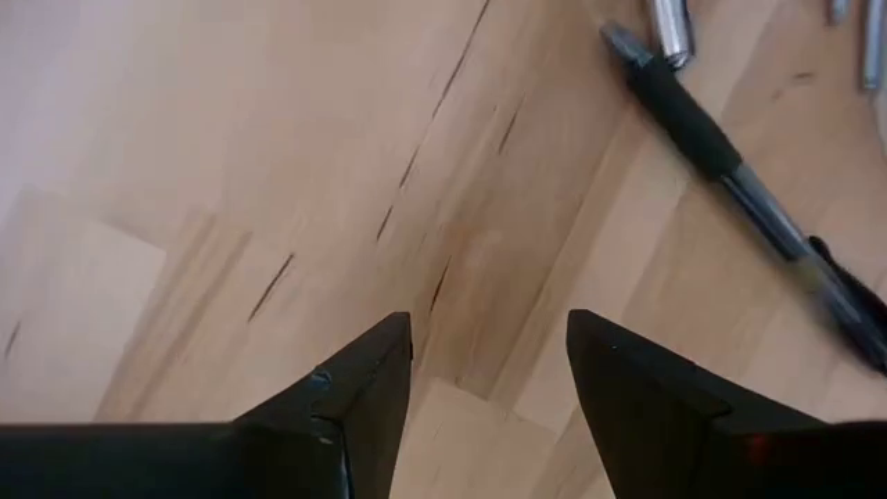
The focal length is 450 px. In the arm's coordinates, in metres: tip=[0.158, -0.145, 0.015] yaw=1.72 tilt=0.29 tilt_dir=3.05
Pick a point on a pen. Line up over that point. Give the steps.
Pen: at (854, 307)
Going straight down, the gripper lands at: (474, 310)
Error right in the picture: about 0.115 m
Error up in the picture: about 0.001 m
Picture right, in the arm's axes = (cos(yaw), sin(yaw)) = (cos(1.72), sin(1.72)) = (-0.149, 0.989)
Picture up, in the arm's axes = (-sin(yaw), cos(yaw)) = (-0.989, -0.149)
Move = error right * picture right + error up * picture up = 0.115 * (-0.149, 0.989) + 0.001 * (-0.989, -0.149) = (-0.018, 0.114) m
Target = tip + move = (0.158, -0.145) + (-0.018, 0.114) = (0.140, -0.031) m
Distance to move = sqrt((-0.018)^2 + 0.114^2) = 0.115 m
Lined up before the move (within 0.02 m)? 0.115 >= 0.02, so no
